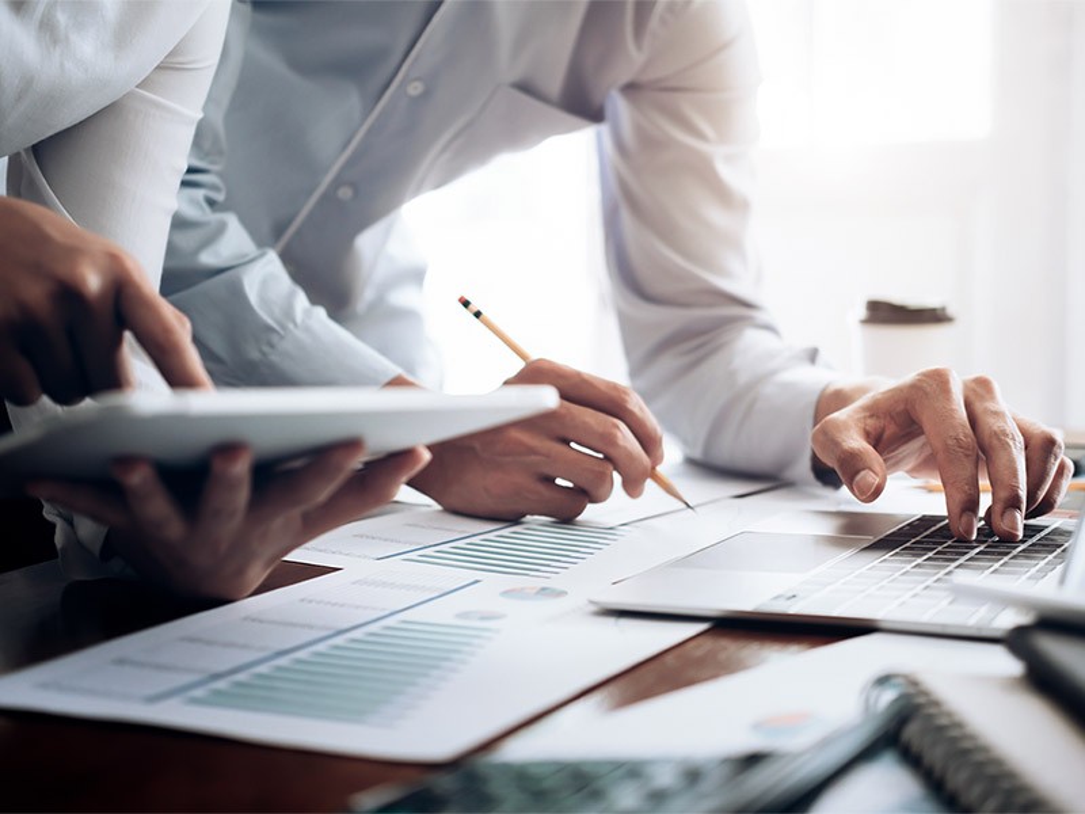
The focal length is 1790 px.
distance from the white paper at pixel (757, 703) to the pencil at pixel (528, 357) is roughly 16 inches
The segment joining the paper with bar chart at pixel (528, 535) and the laptop keyboard at pixel (925, 574) has a length of 8 inches.
The paper with bar chart at pixel (528, 535) has a depth from the camera of 33 inches.
The range from the camera to the white paper at pixel (757, 703) is 22 inches.
